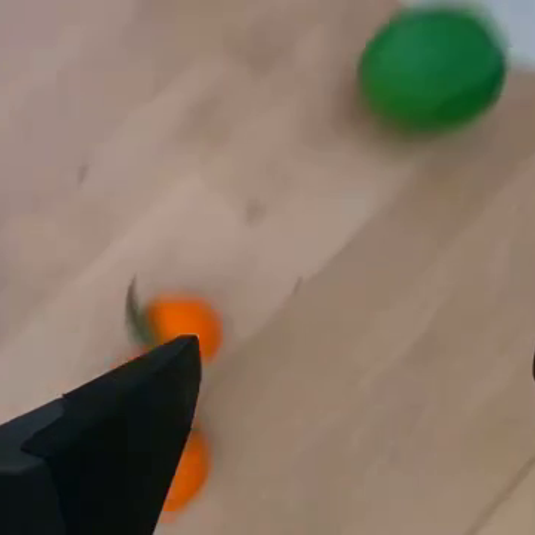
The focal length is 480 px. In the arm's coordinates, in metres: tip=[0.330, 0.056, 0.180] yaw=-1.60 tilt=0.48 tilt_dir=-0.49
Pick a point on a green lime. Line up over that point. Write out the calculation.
Green lime: at (431, 69)
Going straight down, the gripper lands at: (271, 326)
Offset right in the image ≈ 0.076 m
Offset up in the image ≈ 0.134 m
Image right, in the arm's axes = (cos(yaw), sin(yaw)) = (cos(-1.60), sin(-1.60)) = (-0.029, -1.000)
Image up, in the arm's axes = (-sin(yaw), cos(yaw)) = (1.000, -0.029)
Move = offset right × image right + offset up × image up = 0.076 × (-0.029, -1.000) + 0.134 × (1.000, -0.029) = (0.132, -0.080) m
New position = tip + move = (0.330, 0.056) + (0.132, -0.080) = (0.462, -0.024) m
Distance to move = √(0.132² + (-0.080)²) = 0.154 m
Lined up already (within 0.02 m)? 0.154 ≥ 0.02, so no
